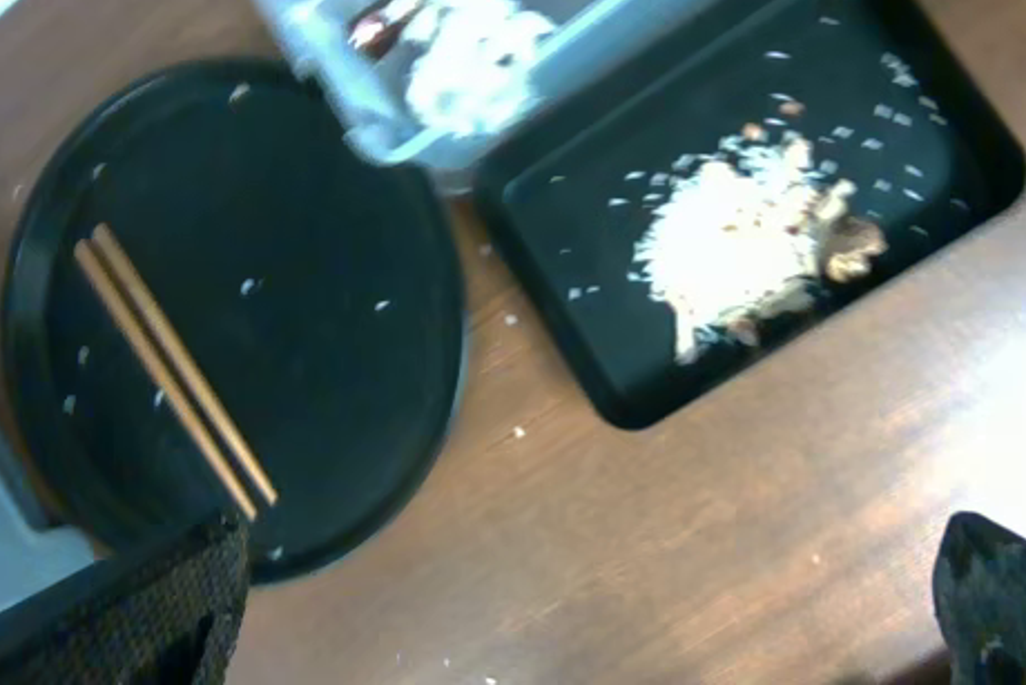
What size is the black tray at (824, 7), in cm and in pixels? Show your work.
Real span ≈ 27.8 cm
Edges: (536, 303), (946, 49)
Apparent span = √((946 − 536)² + (303 − 49)²) = 482 px
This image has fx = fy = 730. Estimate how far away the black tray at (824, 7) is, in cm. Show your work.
Distance = focal length × real span / apparent span = 730 × 27.8 / 482 = 42.1 cm
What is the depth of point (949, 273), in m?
0.417
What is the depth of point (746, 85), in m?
0.441
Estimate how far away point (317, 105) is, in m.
0.495
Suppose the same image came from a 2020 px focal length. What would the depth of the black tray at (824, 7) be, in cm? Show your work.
Distance = focal length × real span / apparent span = 2020 × 27.8 / 482 = 116.5 cm
